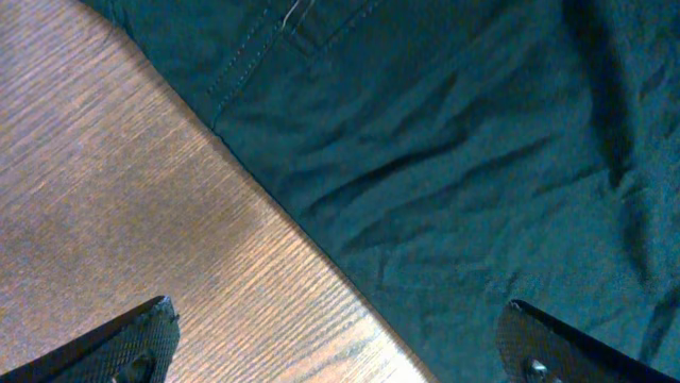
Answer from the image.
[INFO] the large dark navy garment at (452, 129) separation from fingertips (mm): 149
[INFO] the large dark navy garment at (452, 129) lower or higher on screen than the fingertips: higher
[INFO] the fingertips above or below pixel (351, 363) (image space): above
